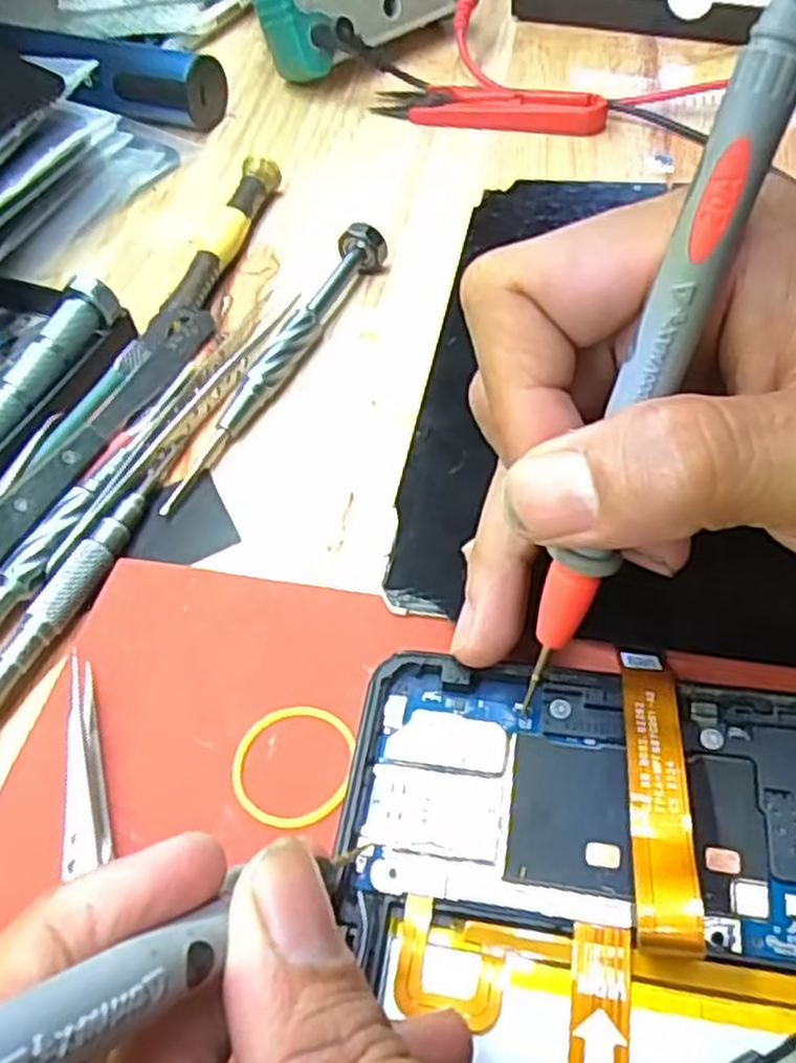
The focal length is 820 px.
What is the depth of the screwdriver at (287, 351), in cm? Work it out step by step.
Edge pixels: (371, 225), (168, 517)
Physical size across the line of sight ≈ 11.4 cm
Size in the image = √((371 − 168)² + (517 − 225)²) = 356 px
Distance from the camera = focal length × physical size ÷ size in the image = 820 × 11.4 ÷ 356 = 26.3 cm
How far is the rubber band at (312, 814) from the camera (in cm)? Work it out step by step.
Edge pixels: (292, 706), (292, 831)
Physical size across the line of sight ≈ 2.8 cm
Size in the image = 831 − 706 = 125 px
Distance from the camera = focal length × physical size ÷ size in the image = 820 × 2.8 ÷ 125 = 18.4 cm
